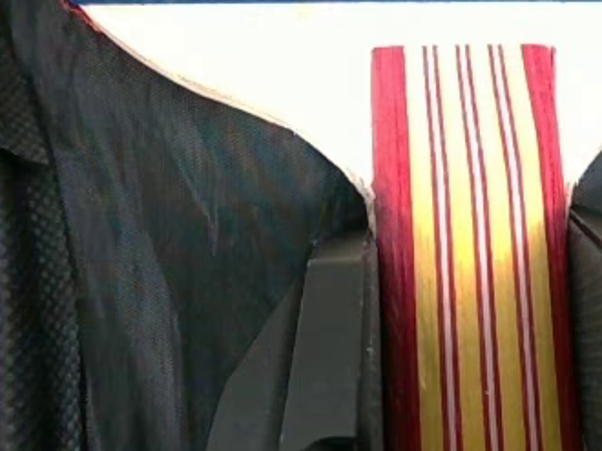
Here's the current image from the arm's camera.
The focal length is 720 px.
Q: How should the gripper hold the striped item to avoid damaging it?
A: Grip it gently but firmly by its two long sides.
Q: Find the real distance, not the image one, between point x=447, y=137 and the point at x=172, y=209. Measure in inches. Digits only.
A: 1.7
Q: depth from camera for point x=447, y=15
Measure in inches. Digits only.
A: 3.8
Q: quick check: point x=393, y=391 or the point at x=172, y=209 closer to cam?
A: point x=393, y=391
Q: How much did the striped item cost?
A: I can't tell its price from the photo.
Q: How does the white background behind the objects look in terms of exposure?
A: Very bright and overexposed
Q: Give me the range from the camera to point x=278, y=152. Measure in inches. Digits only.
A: 4.0
